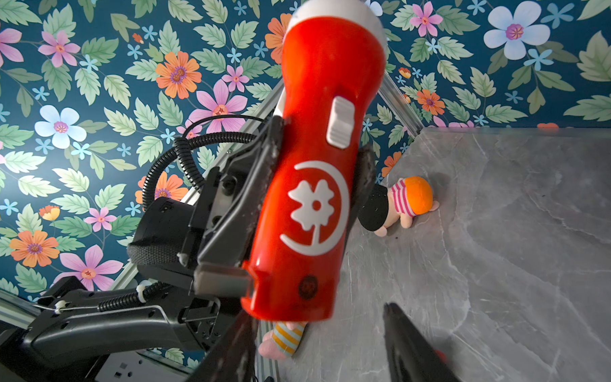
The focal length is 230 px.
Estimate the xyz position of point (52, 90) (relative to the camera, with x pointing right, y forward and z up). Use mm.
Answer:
(-531, 495, 197)

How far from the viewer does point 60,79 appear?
1.617 ft

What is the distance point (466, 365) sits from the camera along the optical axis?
295mm

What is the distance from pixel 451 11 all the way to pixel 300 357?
69.6 cm

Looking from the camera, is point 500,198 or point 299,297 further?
point 500,198

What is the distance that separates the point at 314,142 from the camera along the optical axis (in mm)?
83

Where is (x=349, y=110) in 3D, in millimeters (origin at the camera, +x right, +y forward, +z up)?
(18, 88, 29)

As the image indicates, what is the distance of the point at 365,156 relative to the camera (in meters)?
0.09

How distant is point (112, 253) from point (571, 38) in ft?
3.17

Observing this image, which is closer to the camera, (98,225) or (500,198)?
(500,198)

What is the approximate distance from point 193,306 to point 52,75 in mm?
591

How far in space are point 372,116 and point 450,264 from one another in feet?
1.46

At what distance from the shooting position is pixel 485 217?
0.38m

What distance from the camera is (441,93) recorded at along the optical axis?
1.714ft

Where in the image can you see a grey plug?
(221, 279)

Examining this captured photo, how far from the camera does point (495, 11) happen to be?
1.045 feet

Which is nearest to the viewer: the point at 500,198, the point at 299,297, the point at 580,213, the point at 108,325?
the point at 299,297

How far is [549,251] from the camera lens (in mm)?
293
